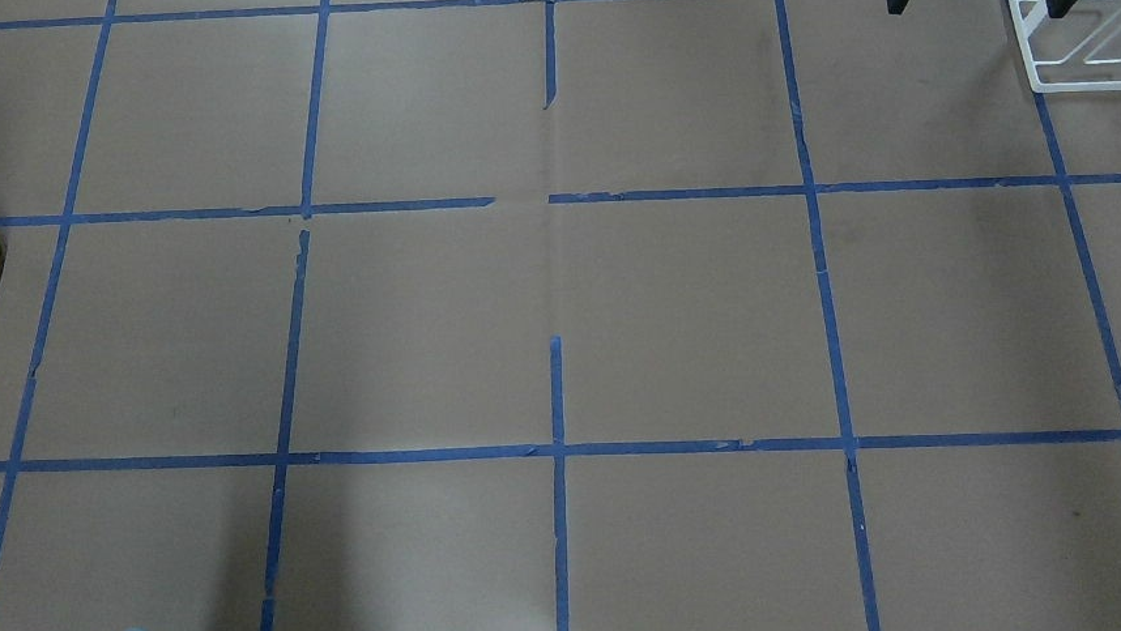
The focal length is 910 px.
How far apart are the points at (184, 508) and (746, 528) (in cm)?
47.5
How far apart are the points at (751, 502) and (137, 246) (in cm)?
61.8
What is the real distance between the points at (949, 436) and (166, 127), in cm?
80.1
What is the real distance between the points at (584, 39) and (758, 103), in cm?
19.1
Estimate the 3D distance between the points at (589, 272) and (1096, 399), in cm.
44.6
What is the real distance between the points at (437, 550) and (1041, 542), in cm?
49.3
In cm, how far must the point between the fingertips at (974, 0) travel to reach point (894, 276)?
35.2
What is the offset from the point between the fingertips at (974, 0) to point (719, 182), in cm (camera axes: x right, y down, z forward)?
-8.1, 9.6, 34.0
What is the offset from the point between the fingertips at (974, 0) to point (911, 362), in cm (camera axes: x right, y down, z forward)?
7.1, 25.7, 26.1
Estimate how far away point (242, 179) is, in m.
0.911
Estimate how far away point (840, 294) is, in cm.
82.8
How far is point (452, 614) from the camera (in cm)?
73.9
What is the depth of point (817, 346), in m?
0.810
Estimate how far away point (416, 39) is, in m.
0.971
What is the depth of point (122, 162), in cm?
93.3
